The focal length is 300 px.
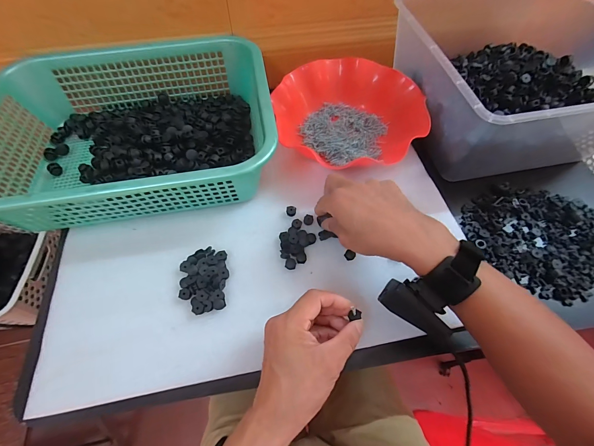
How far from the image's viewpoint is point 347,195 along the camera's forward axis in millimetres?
314

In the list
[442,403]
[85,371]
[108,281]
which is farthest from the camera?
[442,403]

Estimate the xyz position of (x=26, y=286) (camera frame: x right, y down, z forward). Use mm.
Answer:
(-445, 105, 489)

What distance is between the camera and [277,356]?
260mm

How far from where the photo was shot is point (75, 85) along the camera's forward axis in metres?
0.496

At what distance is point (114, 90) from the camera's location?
20.08 inches

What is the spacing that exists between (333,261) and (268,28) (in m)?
0.396

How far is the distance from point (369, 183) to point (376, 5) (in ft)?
1.146

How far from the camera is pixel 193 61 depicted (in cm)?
49.2

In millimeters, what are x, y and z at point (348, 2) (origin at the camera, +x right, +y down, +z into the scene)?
(82, -350, 471)

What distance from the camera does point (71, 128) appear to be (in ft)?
1.636

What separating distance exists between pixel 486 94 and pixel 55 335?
0.656 metres

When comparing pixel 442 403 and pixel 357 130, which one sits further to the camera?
pixel 442 403

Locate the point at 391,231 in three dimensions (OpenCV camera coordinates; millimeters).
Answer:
(92, 8, 287)

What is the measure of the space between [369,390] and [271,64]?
0.577m

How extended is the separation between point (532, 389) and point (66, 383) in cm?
44.9

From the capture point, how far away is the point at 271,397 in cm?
25.2

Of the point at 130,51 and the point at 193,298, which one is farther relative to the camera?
the point at 130,51

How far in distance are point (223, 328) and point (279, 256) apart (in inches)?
4.20

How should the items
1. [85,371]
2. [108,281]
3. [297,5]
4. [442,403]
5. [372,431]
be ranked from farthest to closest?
1. [442,403]
2. [297,5]
3. [372,431]
4. [108,281]
5. [85,371]

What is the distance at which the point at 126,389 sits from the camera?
1.026ft

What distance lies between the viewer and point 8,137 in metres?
0.422
